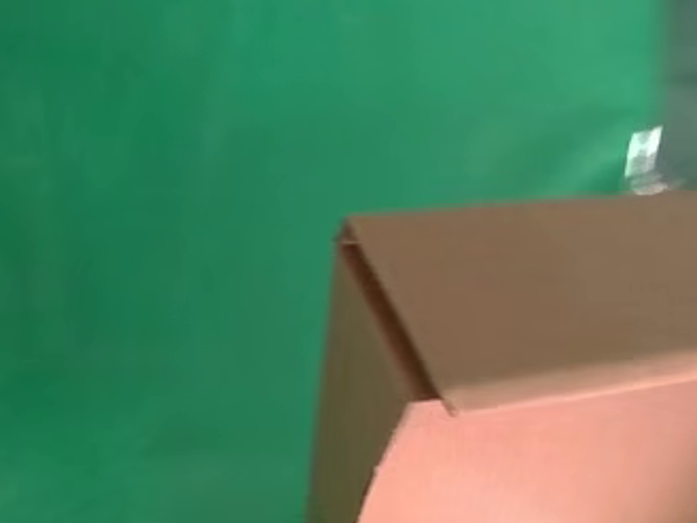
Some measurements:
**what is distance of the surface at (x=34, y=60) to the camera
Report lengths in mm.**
approximately 285 millimetres

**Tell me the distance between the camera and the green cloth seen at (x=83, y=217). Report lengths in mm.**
approximately 295 millimetres

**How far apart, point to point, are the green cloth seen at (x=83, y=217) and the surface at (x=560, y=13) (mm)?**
approximately 455 millimetres

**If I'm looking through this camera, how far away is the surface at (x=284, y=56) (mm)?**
approximately 388 millimetres

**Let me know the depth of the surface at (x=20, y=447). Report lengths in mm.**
approximately 268 millimetres

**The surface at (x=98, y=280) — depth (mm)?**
approximately 297 millimetres

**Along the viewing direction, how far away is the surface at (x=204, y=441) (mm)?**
approximately 329 millimetres

